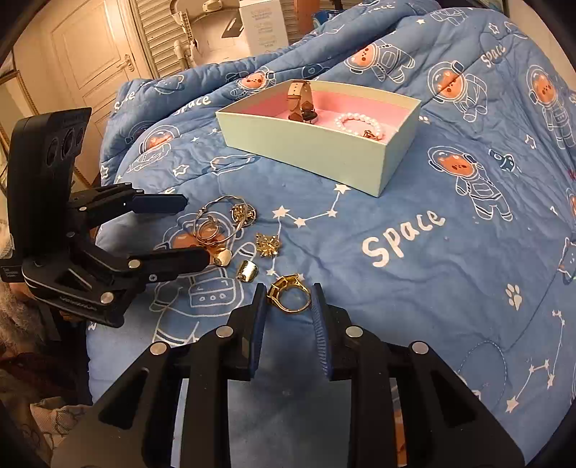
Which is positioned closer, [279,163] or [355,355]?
[355,355]

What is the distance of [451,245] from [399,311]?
6.7 cm

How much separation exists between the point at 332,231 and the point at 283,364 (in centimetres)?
9.4

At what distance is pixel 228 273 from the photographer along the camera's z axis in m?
0.143

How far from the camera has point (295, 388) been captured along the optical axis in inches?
3.67

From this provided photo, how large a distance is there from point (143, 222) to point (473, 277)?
283 mm

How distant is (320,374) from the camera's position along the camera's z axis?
0.318ft

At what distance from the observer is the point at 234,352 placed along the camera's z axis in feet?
0.225

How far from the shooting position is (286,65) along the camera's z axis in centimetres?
30.4

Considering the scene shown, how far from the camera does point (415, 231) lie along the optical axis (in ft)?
0.461

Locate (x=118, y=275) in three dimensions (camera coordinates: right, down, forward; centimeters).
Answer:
(-8.8, 2.3, 8.9)

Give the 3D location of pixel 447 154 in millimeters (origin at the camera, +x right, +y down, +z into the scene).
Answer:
(184, -90, 194)

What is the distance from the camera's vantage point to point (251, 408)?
86 millimetres

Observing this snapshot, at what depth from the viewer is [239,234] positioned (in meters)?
0.163

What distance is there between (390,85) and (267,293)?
348 mm

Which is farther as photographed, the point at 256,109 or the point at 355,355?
the point at 256,109

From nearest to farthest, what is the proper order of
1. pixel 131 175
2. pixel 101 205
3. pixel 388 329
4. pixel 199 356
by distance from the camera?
1. pixel 199 356
2. pixel 388 329
3. pixel 101 205
4. pixel 131 175

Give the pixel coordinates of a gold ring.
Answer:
(288, 295)
